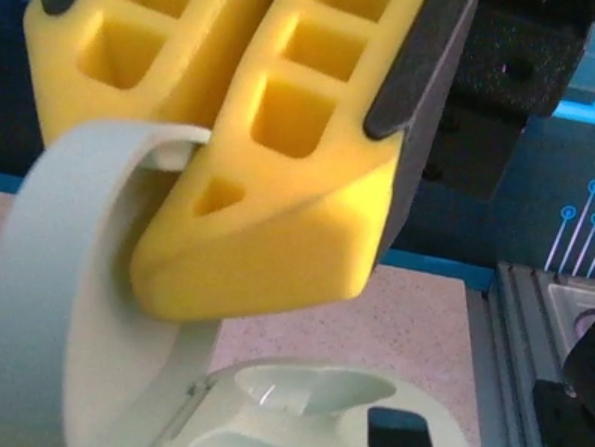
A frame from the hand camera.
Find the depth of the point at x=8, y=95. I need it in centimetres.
74.4 cm, roughly.
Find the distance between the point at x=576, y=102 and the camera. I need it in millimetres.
Roughly 615 mm.
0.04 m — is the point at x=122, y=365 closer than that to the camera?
no
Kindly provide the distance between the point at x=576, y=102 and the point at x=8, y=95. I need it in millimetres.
Somewhere around 660 mm.
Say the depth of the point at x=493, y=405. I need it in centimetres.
52.0 cm, roughly.
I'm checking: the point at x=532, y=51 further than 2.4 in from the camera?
yes
